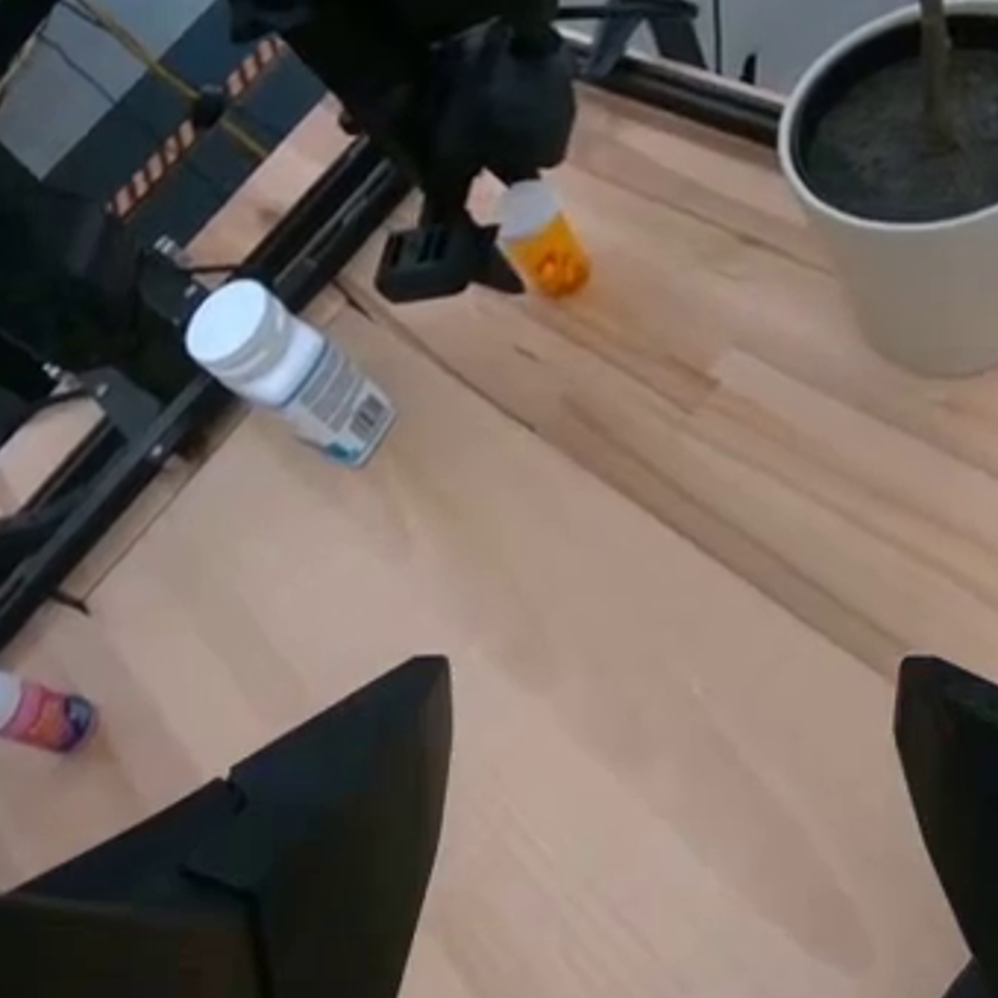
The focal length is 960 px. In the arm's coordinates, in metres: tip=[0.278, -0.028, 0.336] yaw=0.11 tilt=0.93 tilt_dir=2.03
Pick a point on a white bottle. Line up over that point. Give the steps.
White bottle: pixel (271, 359)
Spot straight below the gripper: (968, 943)
Error right in the image ≈ -0.204 m
Error up in the image ≈ 0.202 m
Image right, in the arm's axes = (cos(yaw), sin(yaw)) = (cos(0.11), sin(0.11)) = (0.994, 0.110)
Image up, in the arm's axes = (-sin(yaw), cos(yaw)) = (-0.110, 0.994)
Move = error right · image right + error up · image up = -0.204 · (0.994, 0.110) + 0.202 · (-0.110, 0.994) = (-0.225, 0.178) m
Target = tip + move = (0.278, -0.028) + (-0.225, 0.178) = (0.053, 0.150) m
Length of the move = √((-0.225)² + 0.178²) = 0.287 m
Lined up already (within 0.02 m)? 0.287 ≥ 0.02, so no
